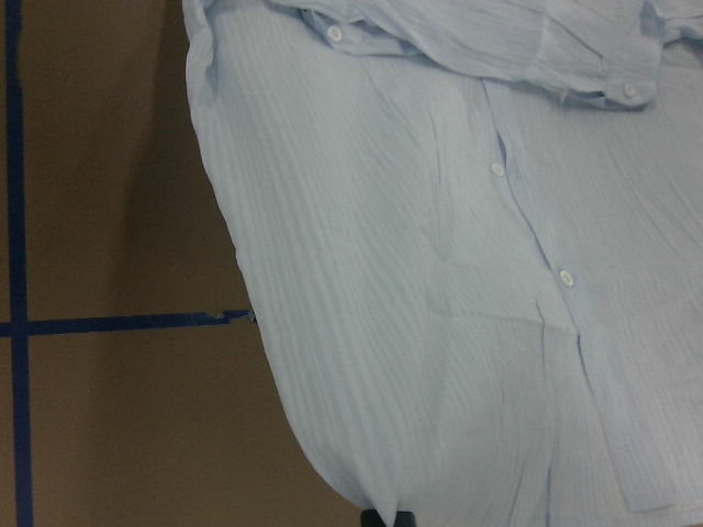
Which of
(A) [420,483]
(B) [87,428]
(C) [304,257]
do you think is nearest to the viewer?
(A) [420,483]

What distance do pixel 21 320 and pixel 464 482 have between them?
11.98 inches

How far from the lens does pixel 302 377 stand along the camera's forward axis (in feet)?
0.771

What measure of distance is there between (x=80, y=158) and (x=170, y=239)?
8.2 cm

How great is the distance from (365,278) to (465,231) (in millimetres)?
83

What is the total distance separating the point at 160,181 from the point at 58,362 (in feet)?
0.474

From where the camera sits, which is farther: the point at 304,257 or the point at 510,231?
the point at 510,231

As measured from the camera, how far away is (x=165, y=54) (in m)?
0.376

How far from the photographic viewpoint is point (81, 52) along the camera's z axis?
0.361 meters

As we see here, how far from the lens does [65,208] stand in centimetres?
35.6

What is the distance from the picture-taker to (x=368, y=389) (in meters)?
0.248

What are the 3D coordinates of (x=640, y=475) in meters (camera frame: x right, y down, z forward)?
(0.180, 0.130, 0.316)

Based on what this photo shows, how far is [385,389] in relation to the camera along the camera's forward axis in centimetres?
25.2

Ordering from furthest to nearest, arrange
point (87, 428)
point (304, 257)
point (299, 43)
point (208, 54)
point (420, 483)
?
point (87, 428) > point (299, 43) > point (208, 54) > point (304, 257) > point (420, 483)

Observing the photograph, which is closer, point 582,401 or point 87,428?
point 582,401

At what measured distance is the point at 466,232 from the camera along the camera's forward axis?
1.057 feet

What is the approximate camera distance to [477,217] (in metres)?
0.328

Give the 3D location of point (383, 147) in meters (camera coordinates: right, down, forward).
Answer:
(0.020, -0.073, 0.313)

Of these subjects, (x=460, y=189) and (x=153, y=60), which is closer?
(x=460, y=189)

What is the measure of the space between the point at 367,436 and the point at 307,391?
0.109ft

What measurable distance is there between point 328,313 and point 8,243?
24.3 centimetres

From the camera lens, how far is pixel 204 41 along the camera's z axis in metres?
0.300

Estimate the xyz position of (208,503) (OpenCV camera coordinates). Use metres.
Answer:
(-0.105, 0.174, 0.374)
